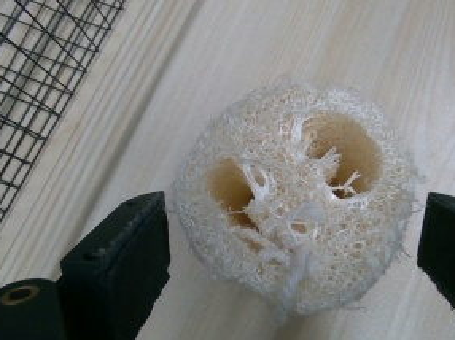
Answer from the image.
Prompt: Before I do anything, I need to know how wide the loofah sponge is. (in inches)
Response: around 2.3 inches

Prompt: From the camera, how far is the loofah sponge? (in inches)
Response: around 3.4 inches

